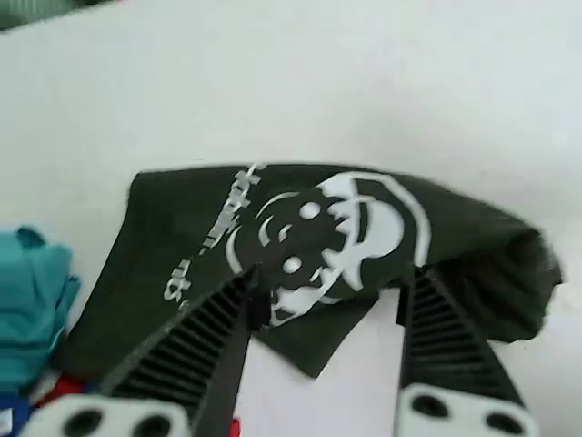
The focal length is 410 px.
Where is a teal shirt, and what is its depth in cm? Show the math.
Pixel: (32, 300)
Opposite edges: (40, 234), (40, 375)
Span in pixels = 375 - 234 = 141 px
True span: about 10.9 cm
Depth = focal length * true span / span in pixels = 410 * 10.9 / 141 = 31.7 cm
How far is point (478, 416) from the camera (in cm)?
7.2
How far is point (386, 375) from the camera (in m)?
0.300
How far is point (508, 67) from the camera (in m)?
0.323
